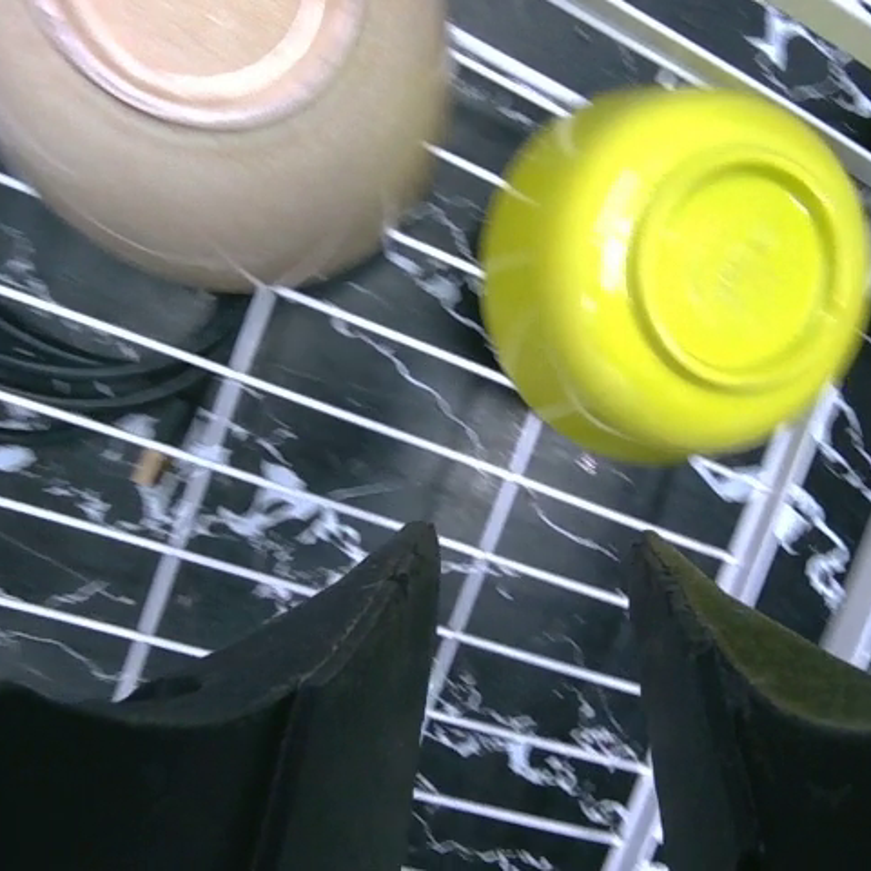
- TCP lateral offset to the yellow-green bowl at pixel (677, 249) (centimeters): 3 right
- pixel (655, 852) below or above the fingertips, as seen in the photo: below
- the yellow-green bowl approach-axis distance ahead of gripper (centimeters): 8
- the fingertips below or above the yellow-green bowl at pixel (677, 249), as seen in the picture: below
